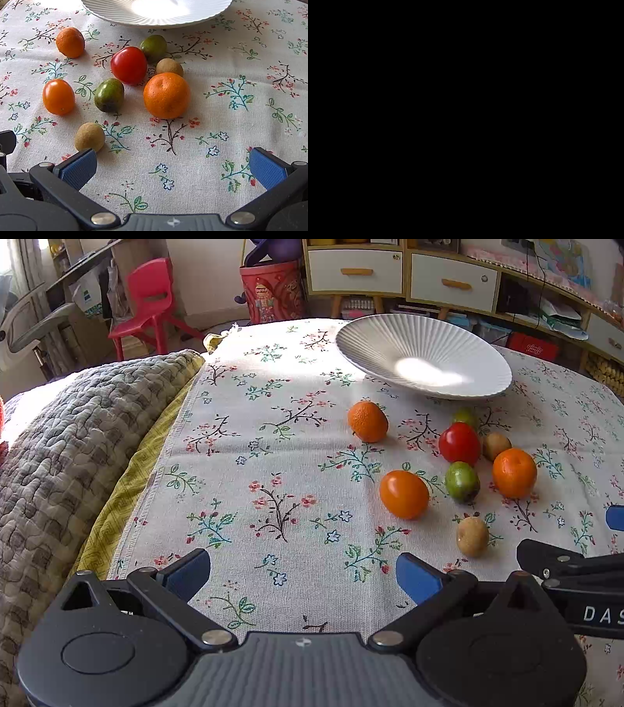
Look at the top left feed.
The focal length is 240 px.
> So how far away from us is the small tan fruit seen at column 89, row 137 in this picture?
Approx. 6.9 inches
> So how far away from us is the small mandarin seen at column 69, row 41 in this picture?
Approx. 9.4 inches
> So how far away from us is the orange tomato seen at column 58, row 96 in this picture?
Approx. 7.7 inches
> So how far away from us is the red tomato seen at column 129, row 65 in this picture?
Approx. 8.8 inches
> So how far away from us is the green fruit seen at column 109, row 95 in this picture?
Approx. 7.9 inches
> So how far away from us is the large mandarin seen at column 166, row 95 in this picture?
Approx. 7.6 inches
